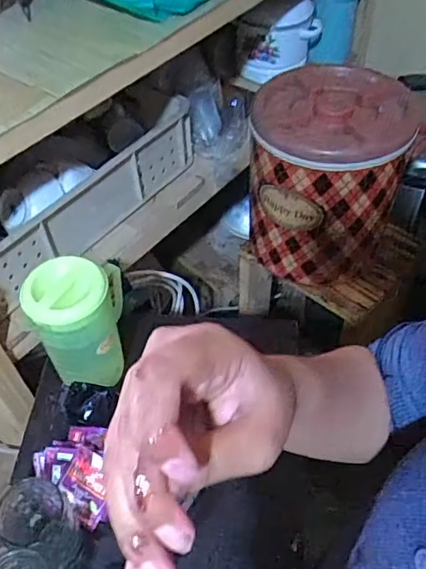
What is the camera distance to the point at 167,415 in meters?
0.174

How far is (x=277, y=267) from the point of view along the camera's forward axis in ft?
3.492

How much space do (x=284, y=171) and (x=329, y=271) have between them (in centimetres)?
23.5

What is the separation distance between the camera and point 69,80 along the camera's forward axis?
2.673 feet

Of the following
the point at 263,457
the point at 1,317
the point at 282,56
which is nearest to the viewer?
the point at 263,457

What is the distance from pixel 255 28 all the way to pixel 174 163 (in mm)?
381

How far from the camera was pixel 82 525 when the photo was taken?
0.659 m

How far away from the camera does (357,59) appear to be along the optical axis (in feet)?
5.166

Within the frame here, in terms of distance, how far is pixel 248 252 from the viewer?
3.729 feet

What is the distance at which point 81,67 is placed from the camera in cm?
85.7

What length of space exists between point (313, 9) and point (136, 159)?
607mm

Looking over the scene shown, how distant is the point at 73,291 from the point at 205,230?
3.329 ft

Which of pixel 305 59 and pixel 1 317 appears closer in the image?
pixel 1 317

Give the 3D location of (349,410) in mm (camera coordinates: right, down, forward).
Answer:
(94, 87, 367)

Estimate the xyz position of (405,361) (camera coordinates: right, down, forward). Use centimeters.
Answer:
(14.1, 5.7, 39.3)

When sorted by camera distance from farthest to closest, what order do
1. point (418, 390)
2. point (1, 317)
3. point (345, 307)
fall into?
point (345, 307) → point (1, 317) → point (418, 390)

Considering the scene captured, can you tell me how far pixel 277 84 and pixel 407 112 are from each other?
228mm

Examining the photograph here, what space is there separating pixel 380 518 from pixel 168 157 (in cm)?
93.4

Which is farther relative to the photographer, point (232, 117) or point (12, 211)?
point (232, 117)

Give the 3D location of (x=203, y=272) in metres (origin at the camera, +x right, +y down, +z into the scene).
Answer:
(-0.030, -0.036, 1.680)

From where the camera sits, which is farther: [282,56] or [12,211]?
[282,56]

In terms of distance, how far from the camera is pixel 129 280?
1076mm

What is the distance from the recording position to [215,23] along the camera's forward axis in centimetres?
95.8
